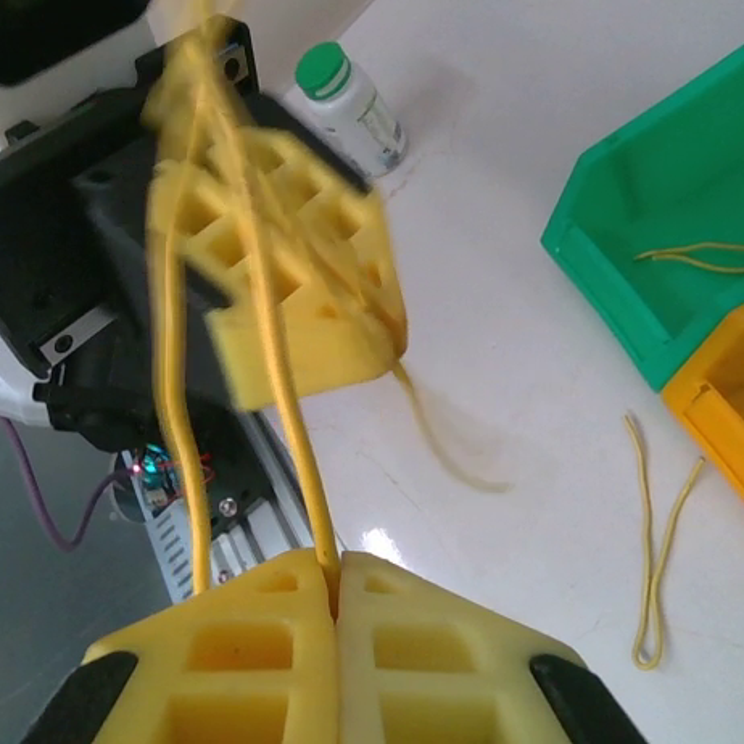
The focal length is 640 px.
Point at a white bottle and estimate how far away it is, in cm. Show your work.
Position in the image: (353, 107)
Endpoints: (302, 57), (395, 166)
Apparent size = √((395 - 302)² + (166 - 57)²) = 143 px
True size ≈ 11.2 cm
Distance = focal length · true size / apparent size = 640 · 11.2 / 143 = 50.1 cm
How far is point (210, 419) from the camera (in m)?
0.51
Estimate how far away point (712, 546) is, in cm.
31.8
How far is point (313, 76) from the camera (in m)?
0.45
